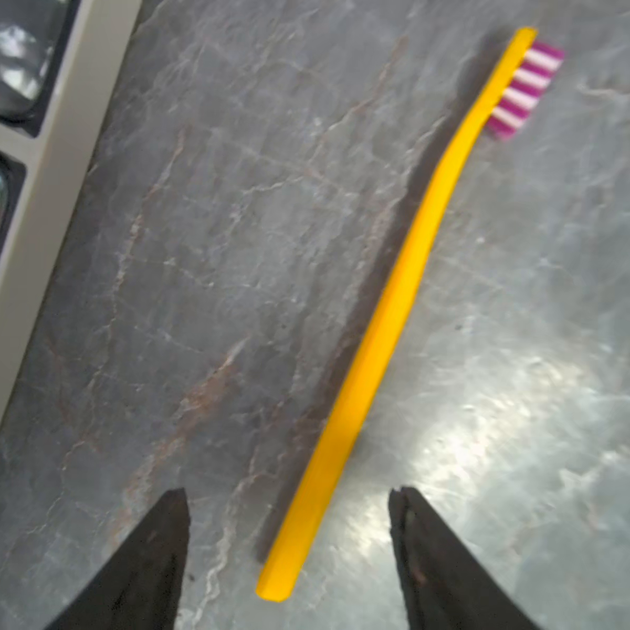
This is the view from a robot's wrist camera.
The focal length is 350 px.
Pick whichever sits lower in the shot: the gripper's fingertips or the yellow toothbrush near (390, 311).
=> The gripper's fingertips are lower in the shot.
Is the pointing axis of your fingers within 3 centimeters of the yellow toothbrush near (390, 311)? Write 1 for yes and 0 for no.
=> 0
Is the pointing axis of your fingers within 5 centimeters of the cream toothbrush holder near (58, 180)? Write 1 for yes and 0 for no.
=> 0
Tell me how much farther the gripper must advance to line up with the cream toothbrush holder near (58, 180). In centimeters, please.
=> About 6.1 centimeters, forward only.
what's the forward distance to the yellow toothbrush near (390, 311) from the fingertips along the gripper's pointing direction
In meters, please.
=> 0.031 meters forward.
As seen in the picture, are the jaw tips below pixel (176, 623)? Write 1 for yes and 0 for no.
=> 0.
